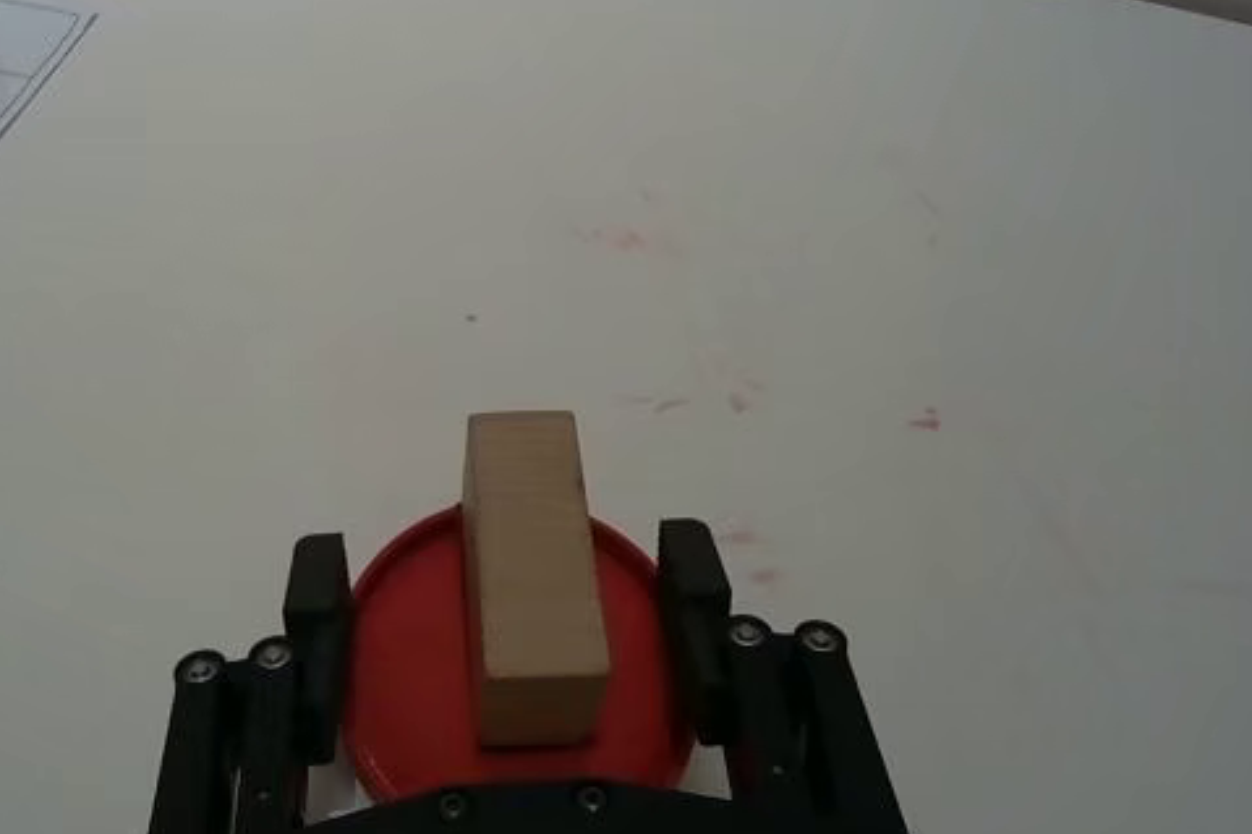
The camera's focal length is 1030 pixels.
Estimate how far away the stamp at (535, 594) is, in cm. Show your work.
Physical size ≈ 5.2 cm
Endpoints: (521, 410), (547, 746)
Size in the image = √((547 − 521)² + (746 − 410)²) = 337 px
Depth = focal length × physical size ÷ size in the image = 1030 × 5.2 ÷ 337 = 15.9 cm
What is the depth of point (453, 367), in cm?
23.6
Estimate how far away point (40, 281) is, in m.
0.239
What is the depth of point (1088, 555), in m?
0.219
